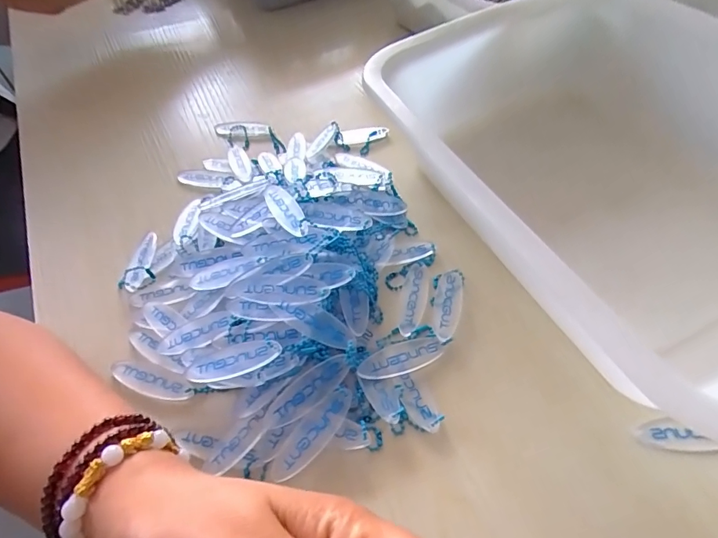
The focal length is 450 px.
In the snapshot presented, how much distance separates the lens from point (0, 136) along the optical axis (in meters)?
0.711

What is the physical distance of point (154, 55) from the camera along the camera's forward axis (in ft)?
1.874

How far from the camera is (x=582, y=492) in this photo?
0.224 meters

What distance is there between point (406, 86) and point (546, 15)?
143mm

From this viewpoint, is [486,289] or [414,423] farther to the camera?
[486,289]

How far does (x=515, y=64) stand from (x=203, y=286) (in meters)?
0.312

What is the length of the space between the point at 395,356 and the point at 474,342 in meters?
0.050

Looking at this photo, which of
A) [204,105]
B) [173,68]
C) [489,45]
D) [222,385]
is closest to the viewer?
[222,385]

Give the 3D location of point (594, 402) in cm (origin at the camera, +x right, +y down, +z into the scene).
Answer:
(12.9, 7.3, 24.5)

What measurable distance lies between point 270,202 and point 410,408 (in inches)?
6.45

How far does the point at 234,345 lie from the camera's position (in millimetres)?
258

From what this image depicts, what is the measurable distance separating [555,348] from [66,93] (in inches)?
30.03

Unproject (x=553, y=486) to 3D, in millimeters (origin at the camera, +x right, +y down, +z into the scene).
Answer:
(98, 110, 225)

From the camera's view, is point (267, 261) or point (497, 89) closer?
point (267, 261)

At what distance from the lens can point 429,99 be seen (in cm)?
36.5

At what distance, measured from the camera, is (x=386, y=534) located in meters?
0.139

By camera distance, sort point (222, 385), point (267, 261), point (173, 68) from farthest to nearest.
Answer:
point (173, 68), point (267, 261), point (222, 385)

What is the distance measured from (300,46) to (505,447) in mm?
601

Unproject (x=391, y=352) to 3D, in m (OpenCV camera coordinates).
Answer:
(0.019, 0.050, 0.264)

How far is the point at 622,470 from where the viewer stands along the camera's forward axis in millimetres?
228

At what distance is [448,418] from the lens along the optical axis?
247 millimetres

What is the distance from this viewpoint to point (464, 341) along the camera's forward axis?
10.73 inches

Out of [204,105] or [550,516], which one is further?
[204,105]
